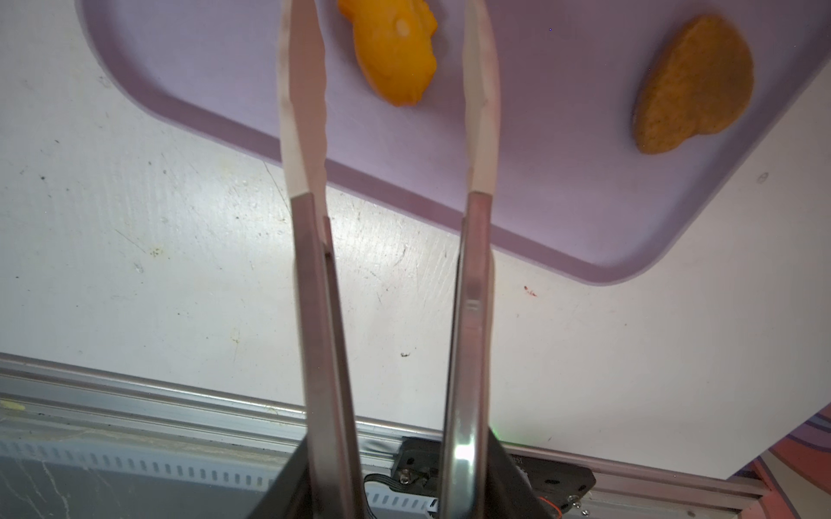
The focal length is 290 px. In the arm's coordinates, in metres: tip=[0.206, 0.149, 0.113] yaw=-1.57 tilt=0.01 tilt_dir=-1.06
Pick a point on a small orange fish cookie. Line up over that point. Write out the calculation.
Small orange fish cookie: at (391, 59)
Going straight down, the gripper lands at: (403, 263)
Error right in the picture ≈ -0.006 m
Error up in the picture ≈ 0.105 m
Picture right, in the arm's axes = (cos(yaw), sin(yaw)) = (cos(-1.57), sin(-1.57)) = (0.001, -1.000)
Picture up, in the arm's axes = (-sin(yaw), cos(yaw)) = (1.000, 0.001)
Move = error right · picture right + error up · picture up = -0.006 · (0.001, -1.000) + 0.105 · (1.000, 0.001) = (0.105, 0.006) m
Target = tip + move = (0.206, 0.149) + (0.105, 0.006) = (0.311, 0.155) m
Length of the move = √(0.105² + 0.006²) = 0.105 m
Lined up before the move (within 0.02 m)? 0.105 ≥ 0.02, so no
